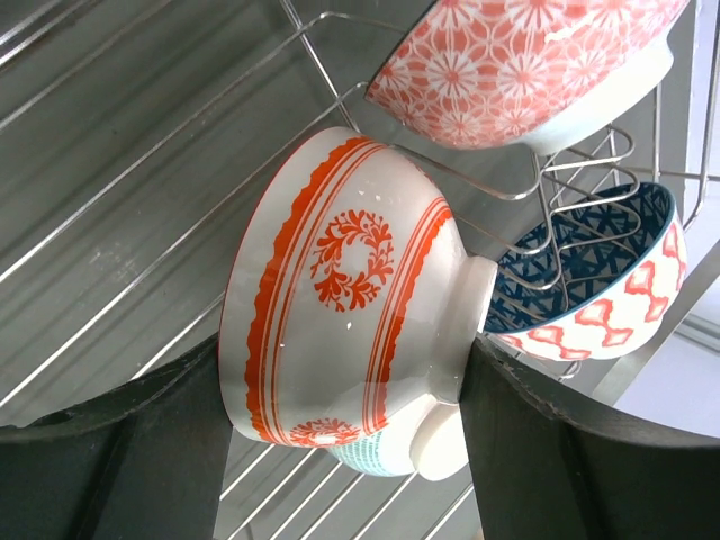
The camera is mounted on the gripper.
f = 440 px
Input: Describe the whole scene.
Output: Several patterned bowls sit on a metal wire rack above a grey surface. Two black gripper jaws are on either side of a white bowl with orange bands and a leafy wreath design. Other bowls around it have coral flowers, a red pattern with a dark blue inside, and a mint green pattern.
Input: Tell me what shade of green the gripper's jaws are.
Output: The gripper's jaws are not green; they are black.
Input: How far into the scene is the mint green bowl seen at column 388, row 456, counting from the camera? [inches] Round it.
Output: 9
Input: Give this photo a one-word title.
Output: Bowls
